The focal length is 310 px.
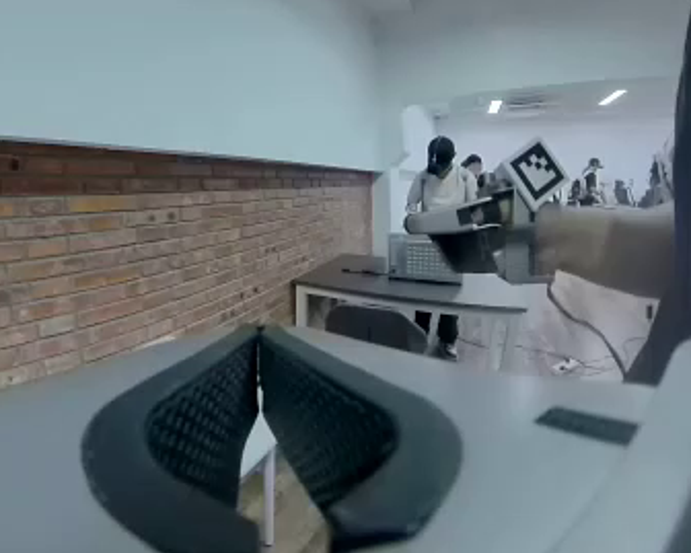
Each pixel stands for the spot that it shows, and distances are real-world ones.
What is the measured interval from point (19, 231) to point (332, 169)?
2.005 m

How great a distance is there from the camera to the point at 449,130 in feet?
17.323

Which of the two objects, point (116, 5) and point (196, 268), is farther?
point (196, 268)

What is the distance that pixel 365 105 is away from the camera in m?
2.448

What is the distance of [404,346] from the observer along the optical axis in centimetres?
134.9

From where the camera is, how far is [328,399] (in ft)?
0.289

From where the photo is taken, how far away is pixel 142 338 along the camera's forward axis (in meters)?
0.968

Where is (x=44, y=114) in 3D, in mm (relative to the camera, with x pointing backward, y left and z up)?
(-411, 664, 327)

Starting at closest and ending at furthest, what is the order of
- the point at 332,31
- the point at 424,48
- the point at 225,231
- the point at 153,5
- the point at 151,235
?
the point at 153,5 → the point at 151,235 → the point at 225,231 → the point at 332,31 → the point at 424,48

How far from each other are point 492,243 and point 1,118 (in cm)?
91.7

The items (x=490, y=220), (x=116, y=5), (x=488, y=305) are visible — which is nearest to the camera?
(x=490, y=220)

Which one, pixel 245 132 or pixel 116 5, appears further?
pixel 245 132

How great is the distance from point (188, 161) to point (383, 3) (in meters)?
2.818

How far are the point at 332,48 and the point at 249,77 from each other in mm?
1080

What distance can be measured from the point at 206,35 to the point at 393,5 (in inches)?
104.52

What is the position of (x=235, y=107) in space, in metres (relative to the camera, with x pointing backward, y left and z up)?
(-1.017, 0.402, 0.640)

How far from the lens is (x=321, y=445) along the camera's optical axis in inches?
3.69

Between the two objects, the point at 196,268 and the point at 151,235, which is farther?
the point at 196,268

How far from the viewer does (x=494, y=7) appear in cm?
231.7

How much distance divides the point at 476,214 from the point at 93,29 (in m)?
0.946

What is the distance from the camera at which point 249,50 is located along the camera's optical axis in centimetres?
102.9

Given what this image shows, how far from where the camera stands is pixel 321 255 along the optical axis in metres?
2.230

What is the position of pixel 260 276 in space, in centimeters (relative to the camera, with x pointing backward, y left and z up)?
(-157.5, 42.6, -1.1)
